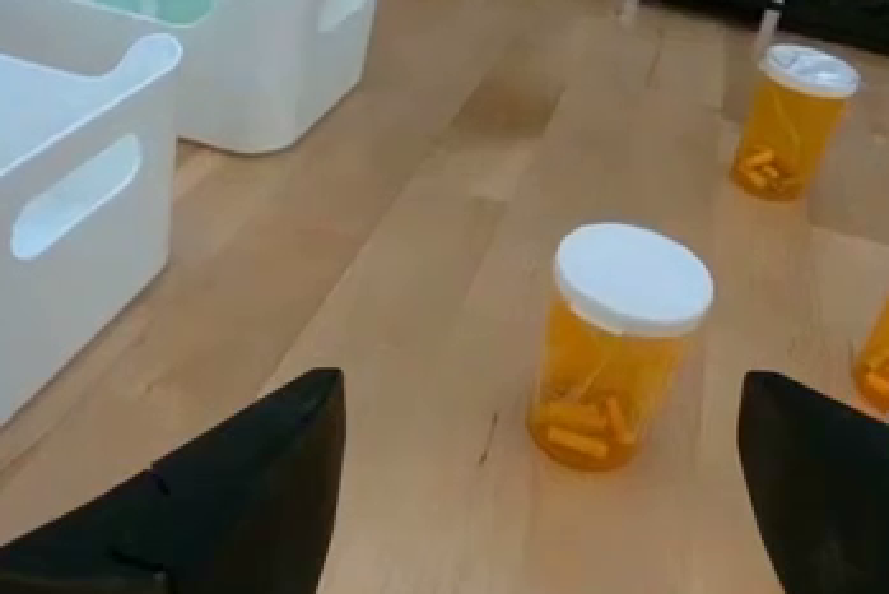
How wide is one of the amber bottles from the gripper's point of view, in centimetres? 4.0
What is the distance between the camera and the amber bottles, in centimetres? 23.1
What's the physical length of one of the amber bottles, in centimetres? 7.8
